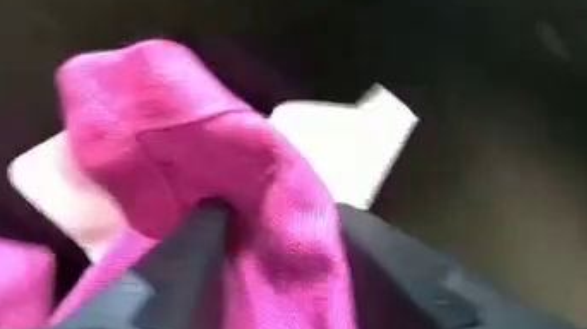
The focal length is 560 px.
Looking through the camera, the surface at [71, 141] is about 10.1 centimetres away.
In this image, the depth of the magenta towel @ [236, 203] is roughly 9.7 centimetres.
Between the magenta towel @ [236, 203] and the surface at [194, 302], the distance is 3.3 centimetres.
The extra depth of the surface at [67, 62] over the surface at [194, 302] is 3.2 centimetres.
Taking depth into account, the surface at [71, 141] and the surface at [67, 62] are 1.5 centimetres apart.
